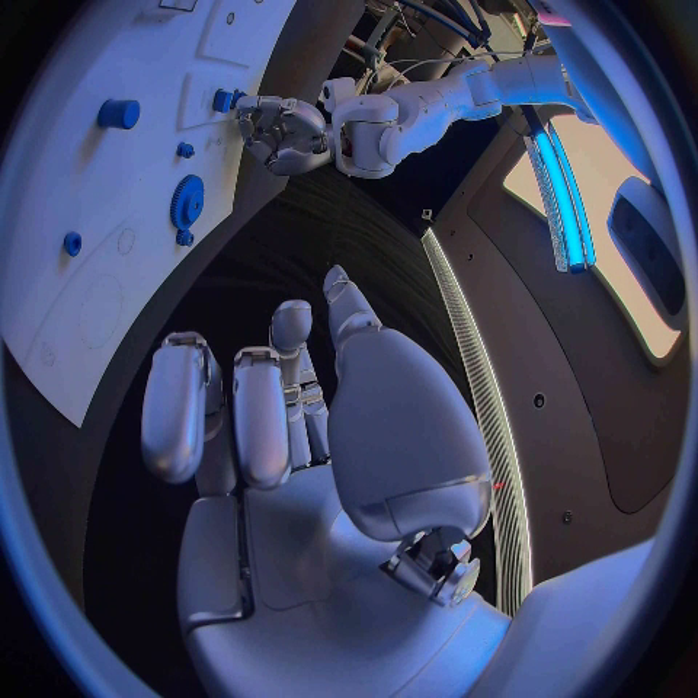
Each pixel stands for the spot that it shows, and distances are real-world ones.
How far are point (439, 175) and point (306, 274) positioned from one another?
8.779 feet

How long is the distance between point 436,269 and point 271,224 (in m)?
2.08

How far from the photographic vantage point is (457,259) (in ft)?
6.60

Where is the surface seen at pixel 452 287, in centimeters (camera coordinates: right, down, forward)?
(123.1, -56.4, 197.2)

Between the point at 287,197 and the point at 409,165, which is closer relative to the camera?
the point at 287,197

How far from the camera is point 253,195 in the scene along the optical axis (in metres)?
0.42

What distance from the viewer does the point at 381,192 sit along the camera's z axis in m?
2.51

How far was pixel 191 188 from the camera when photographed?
0.561 feet

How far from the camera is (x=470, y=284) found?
1747 mm

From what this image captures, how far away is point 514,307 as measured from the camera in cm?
124.0

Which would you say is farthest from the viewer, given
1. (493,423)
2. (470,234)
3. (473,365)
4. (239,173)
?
(470,234)

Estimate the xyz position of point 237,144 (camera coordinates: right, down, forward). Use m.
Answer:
(-0.178, -0.276, 0.232)

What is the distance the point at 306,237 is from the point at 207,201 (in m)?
1.04

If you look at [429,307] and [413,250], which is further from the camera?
[413,250]

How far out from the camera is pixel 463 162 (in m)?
2.07

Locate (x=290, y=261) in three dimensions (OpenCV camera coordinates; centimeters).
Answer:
(-29.6, -39.3, 102.2)

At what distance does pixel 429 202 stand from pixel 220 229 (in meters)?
3.15

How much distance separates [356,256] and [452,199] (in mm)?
2171

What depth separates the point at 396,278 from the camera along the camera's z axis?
1.64 meters

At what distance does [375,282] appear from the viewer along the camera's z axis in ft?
4.65

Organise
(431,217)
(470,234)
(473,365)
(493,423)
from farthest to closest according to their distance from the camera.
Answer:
(431,217) > (470,234) > (473,365) > (493,423)

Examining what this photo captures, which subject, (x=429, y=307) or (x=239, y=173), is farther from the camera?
(x=429, y=307)

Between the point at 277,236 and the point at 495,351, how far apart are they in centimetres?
173.5
